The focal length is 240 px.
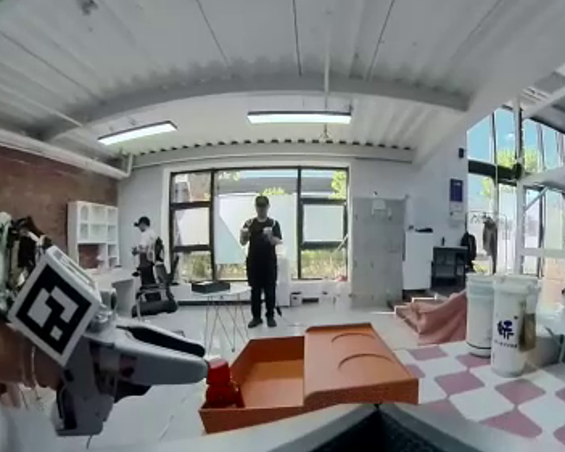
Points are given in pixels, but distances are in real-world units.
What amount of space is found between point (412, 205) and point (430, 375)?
4088 mm

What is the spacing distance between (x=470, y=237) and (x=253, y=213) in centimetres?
398.0

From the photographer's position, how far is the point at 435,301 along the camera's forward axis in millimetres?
2803

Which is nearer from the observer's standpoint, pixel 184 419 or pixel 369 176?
pixel 184 419

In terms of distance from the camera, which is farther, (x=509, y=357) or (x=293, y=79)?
(x=293, y=79)

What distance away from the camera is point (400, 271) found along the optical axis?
3521mm

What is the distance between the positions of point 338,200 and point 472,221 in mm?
2596

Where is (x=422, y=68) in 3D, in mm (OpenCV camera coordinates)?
(1191, -1629, 2013)

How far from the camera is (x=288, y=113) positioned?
106.23 inches

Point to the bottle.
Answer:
(221, 385)

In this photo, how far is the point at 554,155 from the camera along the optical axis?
3351 mm

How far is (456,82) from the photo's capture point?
2.031 metres

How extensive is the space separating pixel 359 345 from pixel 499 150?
5640 mm

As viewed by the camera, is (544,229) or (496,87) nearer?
(496,87)

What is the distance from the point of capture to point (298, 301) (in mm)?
3958

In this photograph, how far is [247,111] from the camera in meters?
3.439

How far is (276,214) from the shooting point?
458.7cm

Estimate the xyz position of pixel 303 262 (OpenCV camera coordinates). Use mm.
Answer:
(362, 664, 4489)
